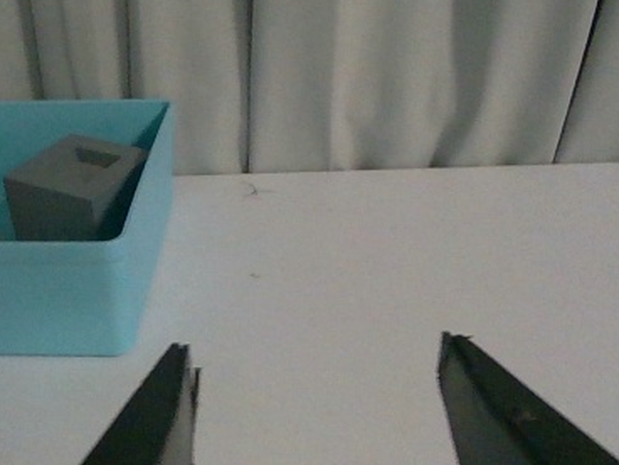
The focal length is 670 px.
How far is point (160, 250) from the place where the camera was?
0.574m

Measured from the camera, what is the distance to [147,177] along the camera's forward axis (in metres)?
0.479

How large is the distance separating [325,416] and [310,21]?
34.8 cm

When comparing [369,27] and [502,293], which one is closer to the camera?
[502,293]

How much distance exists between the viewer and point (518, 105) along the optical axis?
694 mm

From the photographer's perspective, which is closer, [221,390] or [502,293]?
[221,390]

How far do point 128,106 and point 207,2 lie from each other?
0.119 metres

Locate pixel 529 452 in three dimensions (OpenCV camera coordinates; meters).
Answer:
(0.024, 0.024, 0.078)

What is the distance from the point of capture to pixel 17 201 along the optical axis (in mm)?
512

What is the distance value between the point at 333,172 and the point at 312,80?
0.111 m

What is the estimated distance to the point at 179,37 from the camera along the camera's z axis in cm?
60.5

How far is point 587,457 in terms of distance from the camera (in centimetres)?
7.7

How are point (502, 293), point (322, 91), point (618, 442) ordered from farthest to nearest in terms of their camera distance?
1. point (322, 91)
2. point (502, 293)
3. point (618, 442)

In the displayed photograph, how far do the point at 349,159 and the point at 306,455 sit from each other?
37.4 cm

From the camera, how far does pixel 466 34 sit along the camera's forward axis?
2.120ft

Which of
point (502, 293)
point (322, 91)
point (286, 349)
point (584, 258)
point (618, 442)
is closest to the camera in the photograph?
point (618, 442)

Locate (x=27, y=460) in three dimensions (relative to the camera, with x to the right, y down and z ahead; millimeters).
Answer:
(-170, 138, 393)

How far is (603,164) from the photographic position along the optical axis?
74.6 cm

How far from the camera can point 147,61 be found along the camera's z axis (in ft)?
1.993

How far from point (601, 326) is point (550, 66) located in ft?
0.865

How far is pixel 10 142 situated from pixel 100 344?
0.857 feet

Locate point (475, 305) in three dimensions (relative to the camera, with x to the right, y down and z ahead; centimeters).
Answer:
(12.7, 5.6, 54.2)

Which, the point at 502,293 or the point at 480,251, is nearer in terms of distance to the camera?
the point at 502,293
